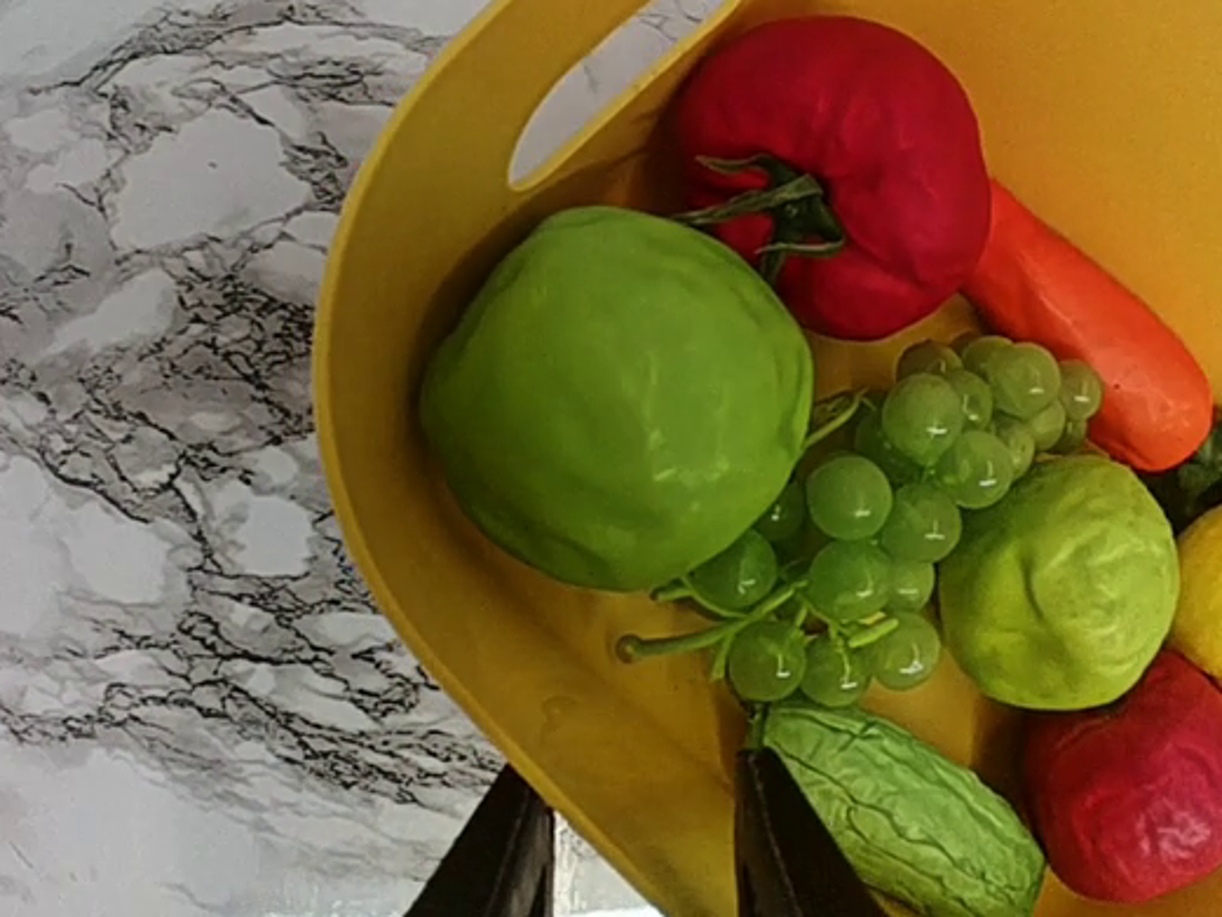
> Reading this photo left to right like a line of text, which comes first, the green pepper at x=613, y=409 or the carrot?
The green pepper
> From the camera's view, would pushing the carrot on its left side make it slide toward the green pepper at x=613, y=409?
No
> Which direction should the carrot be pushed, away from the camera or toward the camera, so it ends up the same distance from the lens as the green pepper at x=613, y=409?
Toward the camera
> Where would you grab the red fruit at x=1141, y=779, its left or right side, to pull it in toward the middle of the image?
Left
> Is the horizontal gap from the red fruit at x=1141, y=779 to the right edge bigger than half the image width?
No
